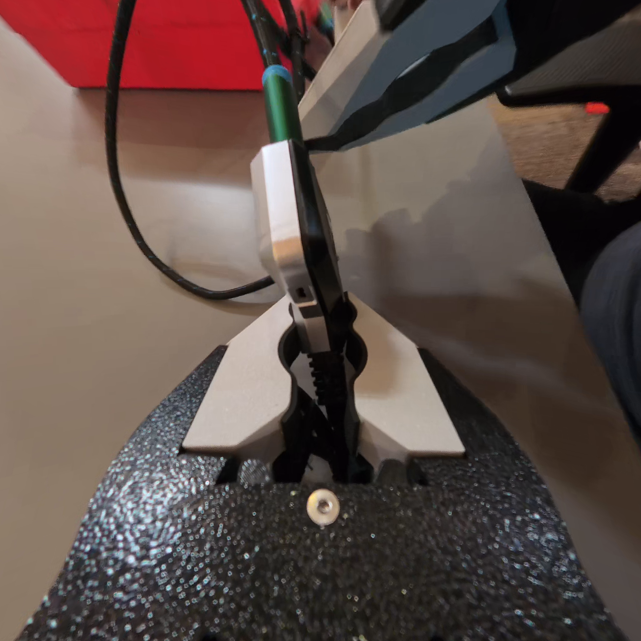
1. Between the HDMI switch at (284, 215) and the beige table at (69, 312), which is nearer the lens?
The HDMI switch.
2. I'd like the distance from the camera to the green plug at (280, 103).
Roughly 8cm.
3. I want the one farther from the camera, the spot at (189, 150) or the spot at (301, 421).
The spot at (189, 150).
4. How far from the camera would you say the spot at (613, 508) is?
Roughly 13cm.
